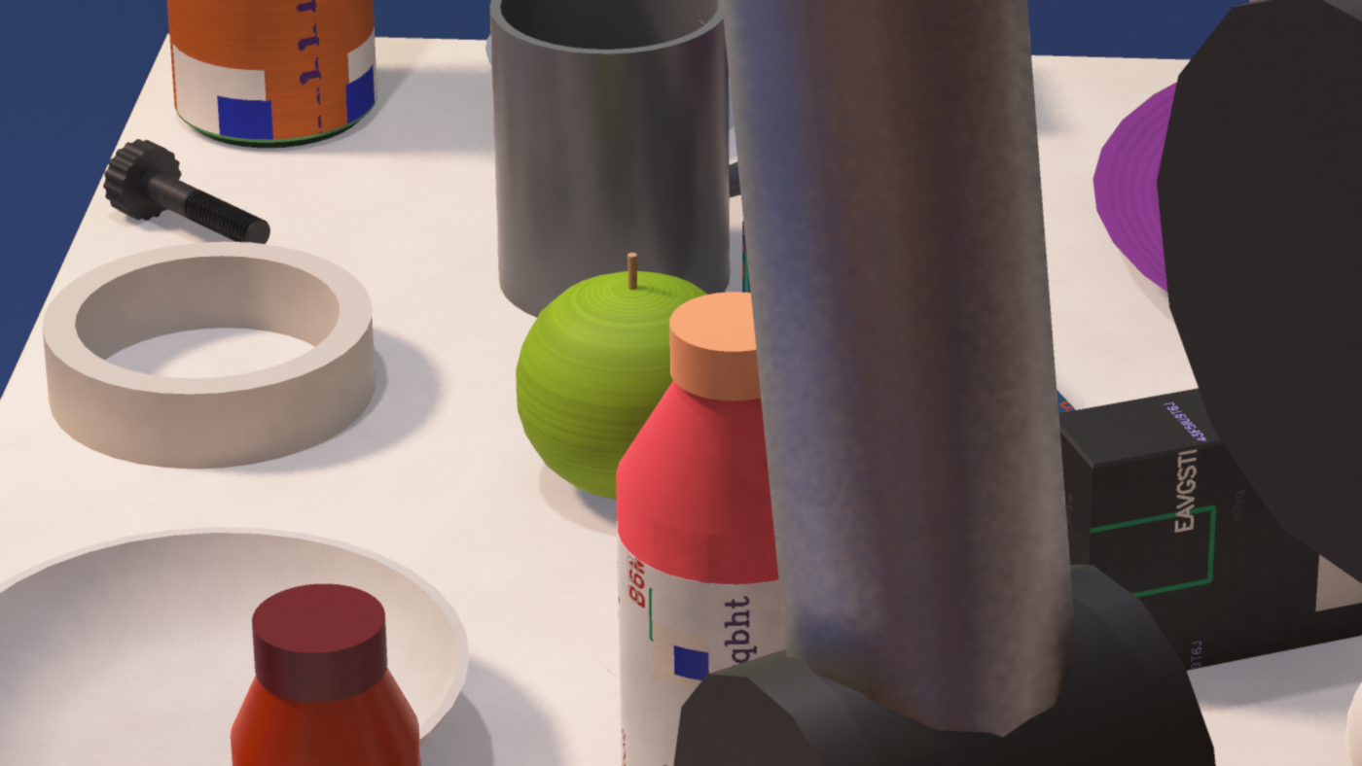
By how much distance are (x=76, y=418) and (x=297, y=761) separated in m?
0.30

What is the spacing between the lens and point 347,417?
131.7 cm

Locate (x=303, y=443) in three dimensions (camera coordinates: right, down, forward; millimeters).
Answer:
(-107, 17, 1305)

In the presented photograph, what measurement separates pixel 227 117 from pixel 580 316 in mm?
259

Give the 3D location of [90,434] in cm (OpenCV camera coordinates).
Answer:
(-16.7, 1.4, 130.5)

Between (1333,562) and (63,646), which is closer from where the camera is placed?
(1333,562)

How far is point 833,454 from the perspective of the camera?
82.9 centimetres

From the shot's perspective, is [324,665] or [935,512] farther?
[324,665]

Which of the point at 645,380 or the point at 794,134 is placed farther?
the point at 645,380

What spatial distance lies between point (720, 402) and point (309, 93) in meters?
0.43

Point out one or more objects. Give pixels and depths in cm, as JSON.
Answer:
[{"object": "mug", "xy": [610, 143], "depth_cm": 133.9}]

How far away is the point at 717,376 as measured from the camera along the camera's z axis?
107.2 cm

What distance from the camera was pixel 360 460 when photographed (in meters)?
1.30

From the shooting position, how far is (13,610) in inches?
46.70

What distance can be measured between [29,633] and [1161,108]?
1.477 ft

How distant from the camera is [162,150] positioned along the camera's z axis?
1.43m

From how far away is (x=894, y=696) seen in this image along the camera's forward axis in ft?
2.76

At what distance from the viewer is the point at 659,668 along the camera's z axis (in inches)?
43.35
